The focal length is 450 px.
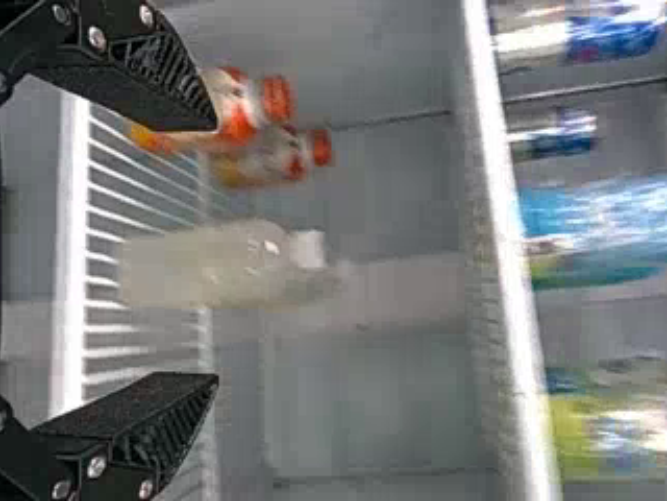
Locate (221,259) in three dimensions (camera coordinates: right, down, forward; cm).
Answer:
(-7.9, 0.7, 33.4)

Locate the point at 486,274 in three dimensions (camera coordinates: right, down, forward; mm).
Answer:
(134, 21, 383)

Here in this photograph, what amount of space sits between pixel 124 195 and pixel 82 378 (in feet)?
0.520

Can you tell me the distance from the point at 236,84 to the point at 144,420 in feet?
0.942

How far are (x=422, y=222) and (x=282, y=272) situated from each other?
313 mm

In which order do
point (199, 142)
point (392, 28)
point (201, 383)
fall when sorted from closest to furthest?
1. point (201, 383)
2. point (199, 142)
3. point (392, 28)

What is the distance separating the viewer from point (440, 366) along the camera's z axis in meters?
0.579

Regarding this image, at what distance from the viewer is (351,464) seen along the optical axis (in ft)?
1.934

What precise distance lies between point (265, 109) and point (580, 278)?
1.052 ft

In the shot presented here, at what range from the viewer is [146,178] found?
431mm

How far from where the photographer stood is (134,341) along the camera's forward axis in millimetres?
381

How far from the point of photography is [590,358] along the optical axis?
21.39 inches

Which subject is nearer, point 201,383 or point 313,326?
point 201,383

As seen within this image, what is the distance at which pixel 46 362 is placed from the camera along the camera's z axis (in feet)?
2.333

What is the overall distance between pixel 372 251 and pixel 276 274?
29.5cm

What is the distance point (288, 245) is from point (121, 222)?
0.470 ft

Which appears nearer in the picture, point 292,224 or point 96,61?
point 96,61

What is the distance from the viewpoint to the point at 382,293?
605mm

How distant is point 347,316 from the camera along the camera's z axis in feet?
2.014

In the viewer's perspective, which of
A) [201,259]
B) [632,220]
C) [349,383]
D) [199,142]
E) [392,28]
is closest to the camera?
[632,220]

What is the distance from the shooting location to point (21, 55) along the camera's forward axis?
0.359ft

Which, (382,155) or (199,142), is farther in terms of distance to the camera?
(382,155)

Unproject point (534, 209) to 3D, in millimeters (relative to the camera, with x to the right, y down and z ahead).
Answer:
(137, -28, 296)
